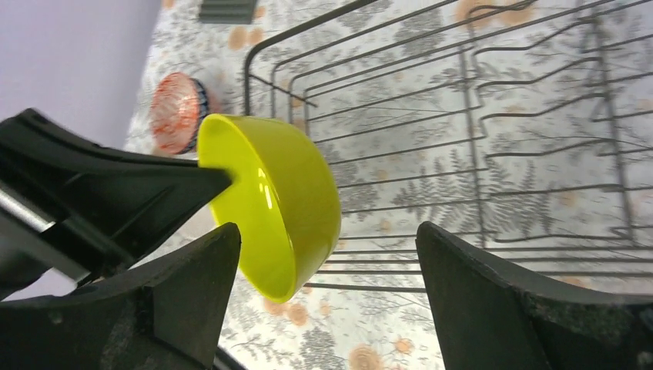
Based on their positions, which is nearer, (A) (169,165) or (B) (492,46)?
(A) (169,165)

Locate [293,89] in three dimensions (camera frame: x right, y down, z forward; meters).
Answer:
(-0.052, -0.140, 0.470)

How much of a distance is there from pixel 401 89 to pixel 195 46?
402 mm

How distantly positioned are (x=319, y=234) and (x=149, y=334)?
10.0 centimetres

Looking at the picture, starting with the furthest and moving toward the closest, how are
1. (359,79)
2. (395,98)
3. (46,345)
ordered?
(359,79), (395,98), (46,345)

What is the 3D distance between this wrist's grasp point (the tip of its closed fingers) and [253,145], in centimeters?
5.1

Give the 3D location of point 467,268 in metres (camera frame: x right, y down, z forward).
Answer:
(0.039, 0.023, 0.095)

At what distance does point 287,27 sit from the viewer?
0.484 metres

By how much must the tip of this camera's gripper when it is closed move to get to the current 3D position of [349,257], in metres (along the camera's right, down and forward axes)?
(0.026, 0.065, 0.257)

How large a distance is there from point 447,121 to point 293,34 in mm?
262

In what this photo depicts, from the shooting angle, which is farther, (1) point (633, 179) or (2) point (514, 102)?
(2) point (514, 102)

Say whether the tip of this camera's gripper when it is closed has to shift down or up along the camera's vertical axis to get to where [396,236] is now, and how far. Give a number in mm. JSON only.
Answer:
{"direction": "down", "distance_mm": 36}

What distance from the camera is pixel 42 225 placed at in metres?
0.170

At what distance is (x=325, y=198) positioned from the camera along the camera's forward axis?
6.73 inches

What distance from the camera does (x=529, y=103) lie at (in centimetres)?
32.2

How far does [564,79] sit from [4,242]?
0.434m

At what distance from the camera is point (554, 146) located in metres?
0.309

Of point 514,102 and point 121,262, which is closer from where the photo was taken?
point 121,262

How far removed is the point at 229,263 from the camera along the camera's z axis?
135mm

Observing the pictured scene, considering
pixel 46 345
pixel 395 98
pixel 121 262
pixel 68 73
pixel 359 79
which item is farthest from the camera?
pixel 68 73

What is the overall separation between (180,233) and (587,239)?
0.558 meters

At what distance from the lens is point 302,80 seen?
0.464 metres

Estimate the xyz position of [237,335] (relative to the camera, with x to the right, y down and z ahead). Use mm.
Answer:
(-135, 216, 487)

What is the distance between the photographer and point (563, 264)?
29.9 centimetres

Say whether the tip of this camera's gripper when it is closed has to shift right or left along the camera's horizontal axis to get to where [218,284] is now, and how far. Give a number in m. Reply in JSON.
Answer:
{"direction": "left", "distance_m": 0.040}

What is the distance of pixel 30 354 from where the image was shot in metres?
0.050

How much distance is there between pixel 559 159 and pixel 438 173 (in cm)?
11.0
